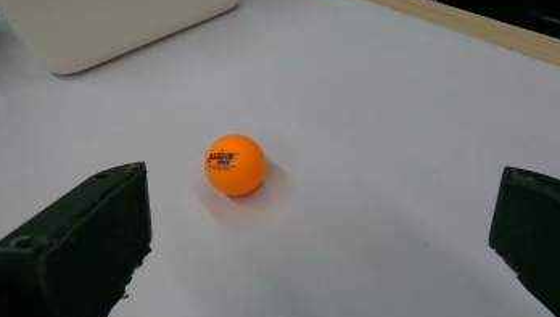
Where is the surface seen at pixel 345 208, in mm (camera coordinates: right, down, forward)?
(42, 32, 229)

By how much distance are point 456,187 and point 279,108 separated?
0.493 ft

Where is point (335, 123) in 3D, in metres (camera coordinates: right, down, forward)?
(0.045, -0.029, 0.284)

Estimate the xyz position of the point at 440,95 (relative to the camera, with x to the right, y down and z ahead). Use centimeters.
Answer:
(13.8, -5.4, 29.8)

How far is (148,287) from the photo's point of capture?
203 mm

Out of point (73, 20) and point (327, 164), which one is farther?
point (73, 20)

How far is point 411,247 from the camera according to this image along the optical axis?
0.680 feet

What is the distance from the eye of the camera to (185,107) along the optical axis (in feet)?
1.021

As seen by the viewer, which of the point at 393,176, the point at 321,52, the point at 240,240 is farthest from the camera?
the point at 321,52

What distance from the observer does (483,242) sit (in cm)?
20.6

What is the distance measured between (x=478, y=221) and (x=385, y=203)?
5.6cm

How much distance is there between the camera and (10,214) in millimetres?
244

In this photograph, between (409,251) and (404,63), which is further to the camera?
(404,63)

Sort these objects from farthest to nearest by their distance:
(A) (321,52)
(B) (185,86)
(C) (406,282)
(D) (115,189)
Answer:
(A) (321,52)
(B) (185,86)
(C) (406,282)
(D) (115,189)

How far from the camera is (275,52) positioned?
36.2 cm

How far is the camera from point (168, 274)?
20.8 centimetres

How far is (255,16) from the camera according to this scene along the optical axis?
42.1 centimetres

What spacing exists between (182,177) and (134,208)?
0.589ft

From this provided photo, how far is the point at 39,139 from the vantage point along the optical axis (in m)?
0.295

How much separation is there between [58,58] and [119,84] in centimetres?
6.1

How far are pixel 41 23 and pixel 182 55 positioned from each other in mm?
126

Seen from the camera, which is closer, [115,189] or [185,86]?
[115,189]

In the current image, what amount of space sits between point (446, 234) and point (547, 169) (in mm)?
95
